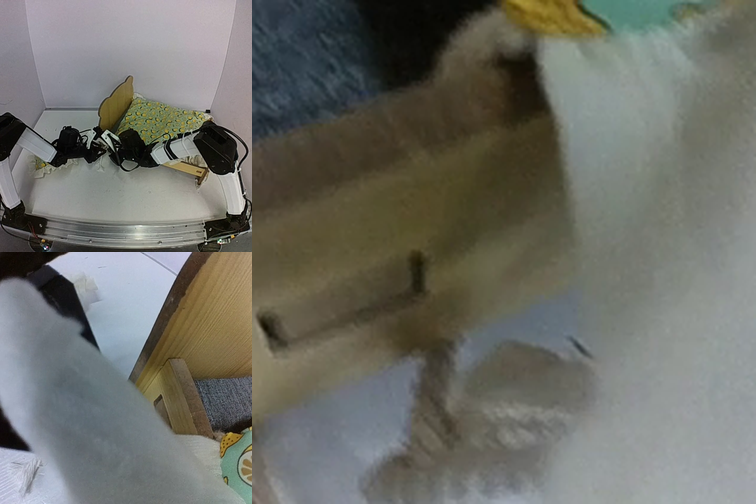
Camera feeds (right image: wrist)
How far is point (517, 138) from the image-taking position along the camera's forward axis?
0.09 metres

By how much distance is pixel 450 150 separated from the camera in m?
0.09

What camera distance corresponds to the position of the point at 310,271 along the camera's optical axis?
0.09 m

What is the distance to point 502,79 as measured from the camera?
91mm

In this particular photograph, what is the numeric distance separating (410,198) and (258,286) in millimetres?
21

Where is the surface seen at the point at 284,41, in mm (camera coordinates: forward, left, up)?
(115, 33, 31)

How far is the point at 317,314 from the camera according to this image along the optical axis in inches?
4.07

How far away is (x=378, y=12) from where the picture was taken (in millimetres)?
120

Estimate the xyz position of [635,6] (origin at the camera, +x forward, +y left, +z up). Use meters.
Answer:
(0.083, -0.014, 0.026)

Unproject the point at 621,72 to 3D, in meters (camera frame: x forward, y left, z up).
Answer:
(0.082, -0.012, 0.018)

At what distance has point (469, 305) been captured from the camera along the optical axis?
0.12 m

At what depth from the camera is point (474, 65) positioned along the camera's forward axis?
9.2cm

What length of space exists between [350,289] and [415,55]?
3.7cm

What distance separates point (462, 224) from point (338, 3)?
44 millimetres

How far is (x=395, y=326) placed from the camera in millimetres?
118
